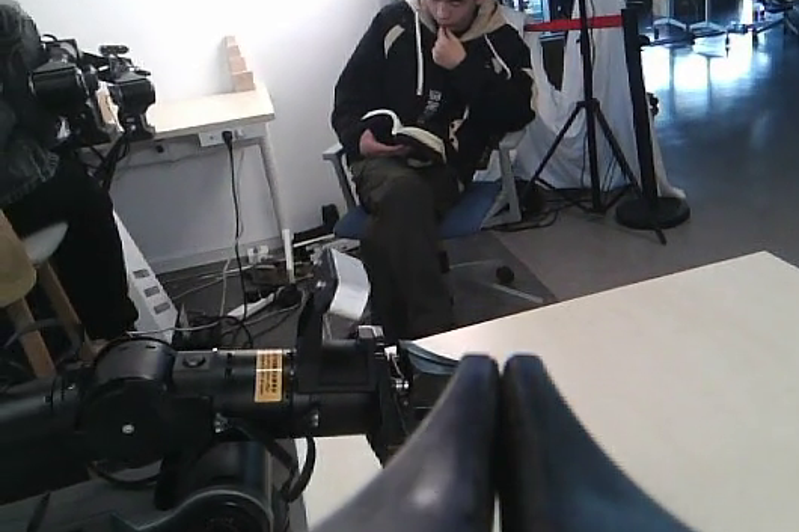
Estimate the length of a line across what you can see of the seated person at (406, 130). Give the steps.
Actual size ≈ 51.0 cm
Edges: (333, 102), (485, 160)
Size in the image = sqrt((485 - 333)^2 + (160 - 102)^2) = 163 px
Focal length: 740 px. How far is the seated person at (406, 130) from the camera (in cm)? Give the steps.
Distance from the camera = focal length * actual size / size in the image = 740 * 51.0 / 163 = 231.5 cm
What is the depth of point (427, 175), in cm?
216.5
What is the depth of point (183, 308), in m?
2.910
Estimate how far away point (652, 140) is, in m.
3.174
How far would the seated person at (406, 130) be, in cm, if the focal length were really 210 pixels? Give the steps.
Distance from the camera = focal length * actual size / size in the image = 210 * 51.0 / 163 = 65.7 cm
